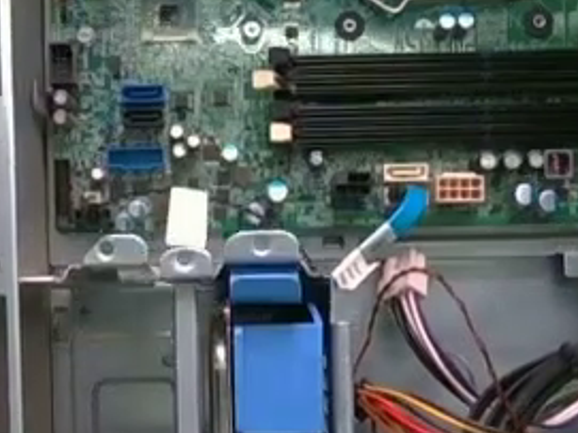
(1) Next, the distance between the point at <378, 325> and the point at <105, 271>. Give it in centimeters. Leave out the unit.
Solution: 16.6
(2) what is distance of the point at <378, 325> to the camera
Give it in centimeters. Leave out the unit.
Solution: 35.1
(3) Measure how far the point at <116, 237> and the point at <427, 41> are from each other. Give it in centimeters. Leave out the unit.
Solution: 20.1
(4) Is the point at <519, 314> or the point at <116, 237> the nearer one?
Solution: point at <116, 237>
